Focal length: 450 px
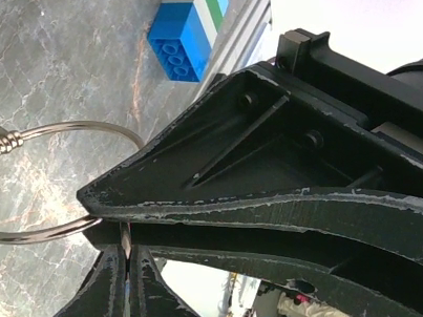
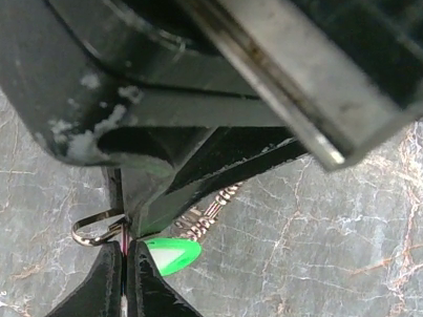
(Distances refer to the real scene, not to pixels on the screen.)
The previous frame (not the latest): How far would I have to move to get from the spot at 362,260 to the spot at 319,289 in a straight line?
1.7 centimeters.
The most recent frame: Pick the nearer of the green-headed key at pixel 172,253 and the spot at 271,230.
The green-headed key at pixel 172,253.
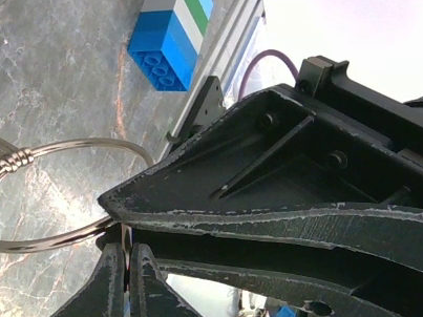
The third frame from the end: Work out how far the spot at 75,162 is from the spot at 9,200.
6.8 centimeters.
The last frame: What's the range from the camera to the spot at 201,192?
15.1 centimeters.
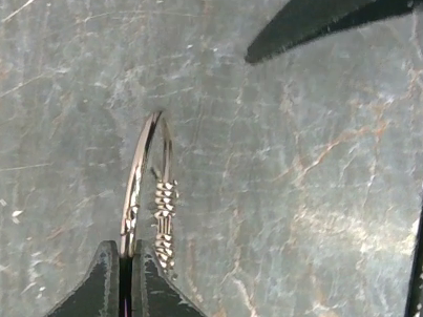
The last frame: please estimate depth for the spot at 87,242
37.9 centimeters.
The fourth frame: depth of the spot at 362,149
40.8 centimeters.
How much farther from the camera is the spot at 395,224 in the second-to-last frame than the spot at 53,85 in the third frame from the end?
9.9 centimeters.
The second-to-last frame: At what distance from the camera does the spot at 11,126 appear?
26.2 centimeters.
